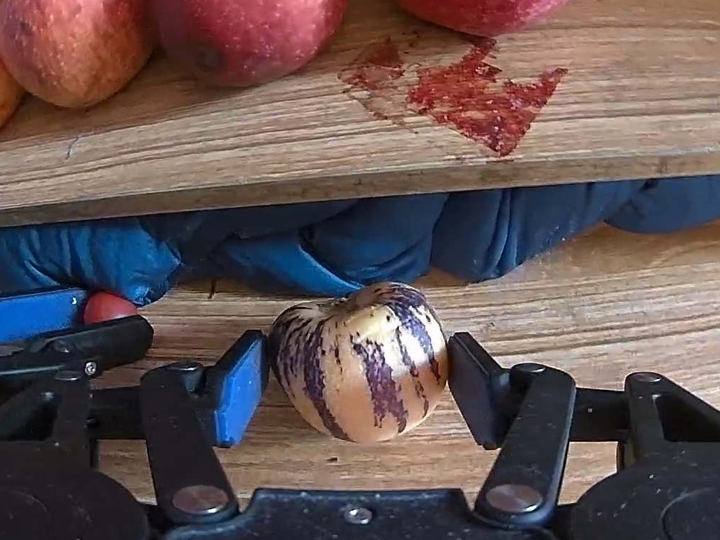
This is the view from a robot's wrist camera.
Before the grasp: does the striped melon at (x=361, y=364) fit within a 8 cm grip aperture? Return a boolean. true
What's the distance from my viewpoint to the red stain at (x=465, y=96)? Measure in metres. 0.151 m
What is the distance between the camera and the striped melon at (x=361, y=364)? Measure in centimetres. 12.4 cm
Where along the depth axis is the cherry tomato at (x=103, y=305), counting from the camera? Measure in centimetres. 18.6 cm
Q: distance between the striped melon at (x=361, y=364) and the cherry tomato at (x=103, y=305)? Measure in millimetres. 116 mm
